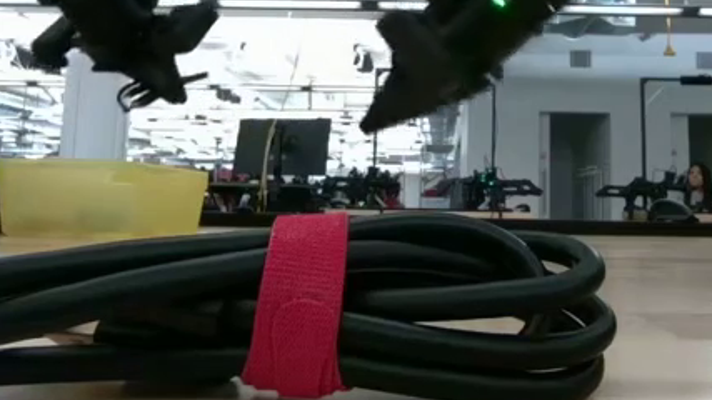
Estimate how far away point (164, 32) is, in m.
0.445
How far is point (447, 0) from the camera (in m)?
0.354
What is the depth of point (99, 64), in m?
0.505
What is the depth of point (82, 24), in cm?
45.8
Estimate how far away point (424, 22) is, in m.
0.299
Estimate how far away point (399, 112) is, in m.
0.373
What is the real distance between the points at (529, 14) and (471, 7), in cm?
3.8
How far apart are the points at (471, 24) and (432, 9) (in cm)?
2.8
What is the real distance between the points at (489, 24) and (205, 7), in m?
0.261
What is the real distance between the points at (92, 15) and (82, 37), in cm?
3.1
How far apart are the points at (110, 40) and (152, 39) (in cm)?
4.6
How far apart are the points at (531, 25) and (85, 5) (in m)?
0.364
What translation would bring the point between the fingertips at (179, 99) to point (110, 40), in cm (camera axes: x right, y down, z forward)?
-1.5, -4.1, -9.1
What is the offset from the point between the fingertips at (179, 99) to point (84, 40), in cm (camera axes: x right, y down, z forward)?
-4.4, -4.3, -8.2
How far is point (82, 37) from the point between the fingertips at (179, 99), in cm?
10.6
